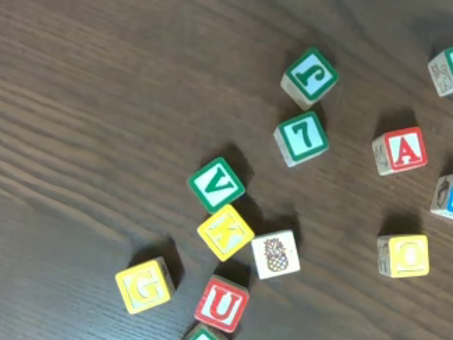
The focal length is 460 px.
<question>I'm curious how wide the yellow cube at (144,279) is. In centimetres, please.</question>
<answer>3.5 cm.</answer>
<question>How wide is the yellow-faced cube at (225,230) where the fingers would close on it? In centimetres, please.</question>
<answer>3.0 cm.</answer>
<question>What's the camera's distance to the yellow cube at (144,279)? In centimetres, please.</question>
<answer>31.2 cm.</answer>
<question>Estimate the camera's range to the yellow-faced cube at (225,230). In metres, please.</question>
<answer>0.320 m.</answer>
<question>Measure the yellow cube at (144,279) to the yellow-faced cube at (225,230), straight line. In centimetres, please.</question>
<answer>6.5 cm.</answer>
